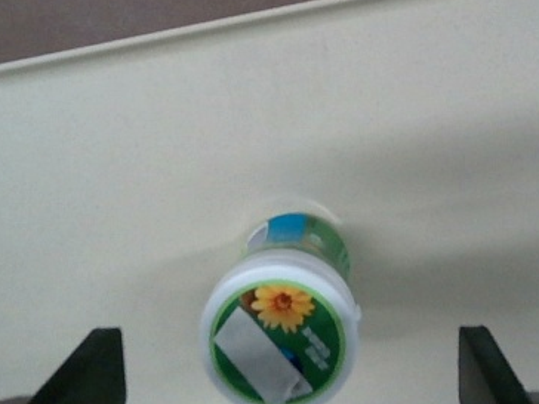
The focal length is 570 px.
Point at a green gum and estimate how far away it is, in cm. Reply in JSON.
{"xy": [280, 335], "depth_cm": 19.3}
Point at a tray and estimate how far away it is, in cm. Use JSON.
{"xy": [514, 150], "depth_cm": 26.7}
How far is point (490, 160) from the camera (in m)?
0.27
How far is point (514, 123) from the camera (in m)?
0.27
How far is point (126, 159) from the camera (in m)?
0.27
